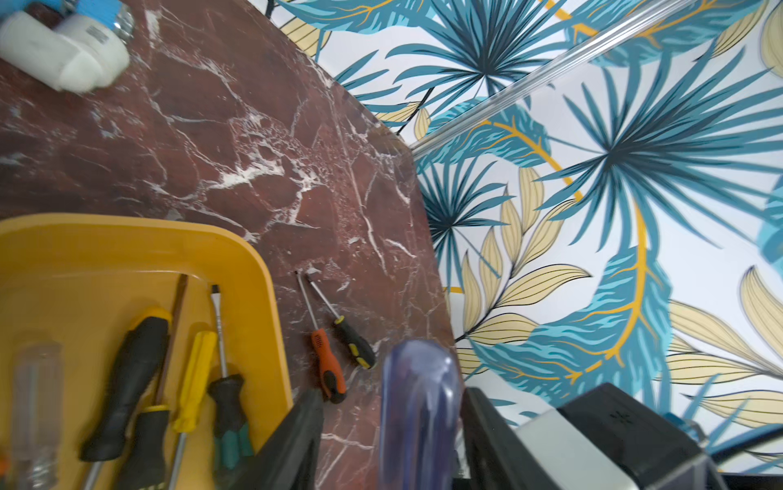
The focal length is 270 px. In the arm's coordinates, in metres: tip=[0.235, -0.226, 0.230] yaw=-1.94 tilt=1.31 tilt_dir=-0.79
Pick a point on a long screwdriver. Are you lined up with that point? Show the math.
Long screwdriver: at (142, 472)
Spot straight below the gripper: (143, 425)
Offset right in the image ~ 0.008 m
Offset up in the image ~ -0.024 m
Image right, in the arm's axes = (cos(yaw), sin(yaw)) = (cos(-1.94), sin(-1.94)) = (-0.361, -0.933)
Image up, in the arm's axes = (-sin(yaw), cos(yaw)) = (0.933, -0.361)
Move = offset right * image right + offset up * image up = 0.008 * (-0.361, -0.933) + (-0.024) * (0.933, -0.361) = (-0.025, 0.001) m
Target = tip + move = (0.235, -0.226) + (-0.025, 0.001) = (0.210, -0.225) m
Distance to move = sqrt((-0.025)**2 + 0.001**2) = 0.025 m
Lined up (within 0.02 m)? 0.025 >= 0.02, so no
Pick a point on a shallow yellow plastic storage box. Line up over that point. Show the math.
Shallow yellow plastic storage box: at (85, 268)
Spot straight below the gripper: (143, 425)
Offset right in the image ~ -0.068 m
Offset up in the image ~ 0.083 m
Image right, in the arm's axes = (cos(yaw), sin(yaw)) = (cos(-1.94), sin(-1.94)) = (-0.361, -0.933)
Image up, in the arm's axes = (-sin(yaw), cos(yaw)) = (0.933, -0.361)
Move = offset right * image right + offset up * image up = -0.068 * (-0.361, -0.933) + 0.083 * (0.933, -0.361) = (0.102, 0.033) m
Target = tip + move = (0.235, -0.226) + (0.102, 0.033) = (0.337, -0.193) m
Distance to move = sqrt(0.102**2 + 0.033**2) = 0.107 m
Already lined up (within 0.02 m)? 0.107 >= 0.02, so no
